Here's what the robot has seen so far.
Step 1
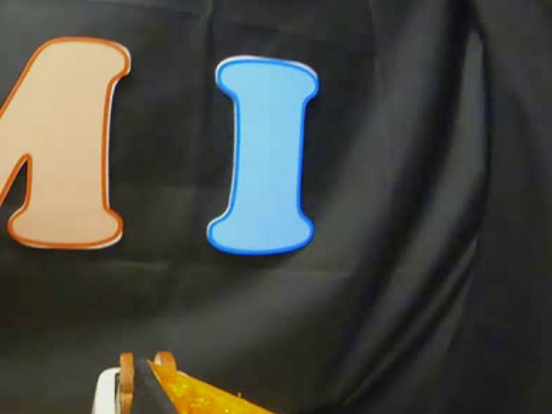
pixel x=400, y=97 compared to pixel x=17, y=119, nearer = pixel x=17, y=119
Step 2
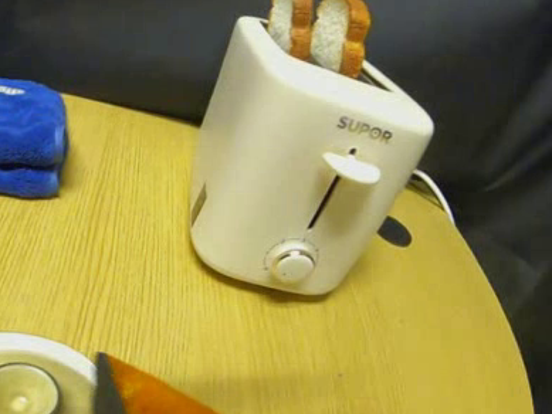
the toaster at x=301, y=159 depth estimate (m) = 0.250
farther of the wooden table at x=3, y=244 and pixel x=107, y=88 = pixel x=107, y=88
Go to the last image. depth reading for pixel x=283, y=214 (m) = 0.268
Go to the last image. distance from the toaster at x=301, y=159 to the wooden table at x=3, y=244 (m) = 0.187
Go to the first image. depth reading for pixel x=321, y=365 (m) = 0.721
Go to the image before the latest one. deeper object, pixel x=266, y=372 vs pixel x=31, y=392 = pixel x=266, y=372
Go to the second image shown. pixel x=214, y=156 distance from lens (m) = 0.304
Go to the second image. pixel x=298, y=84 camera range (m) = 0.232
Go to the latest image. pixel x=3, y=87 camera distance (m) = 0.310
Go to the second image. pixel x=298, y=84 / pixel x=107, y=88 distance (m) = 0.305
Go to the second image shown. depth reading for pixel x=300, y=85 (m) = 0.232
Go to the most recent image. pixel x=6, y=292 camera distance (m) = 0.213
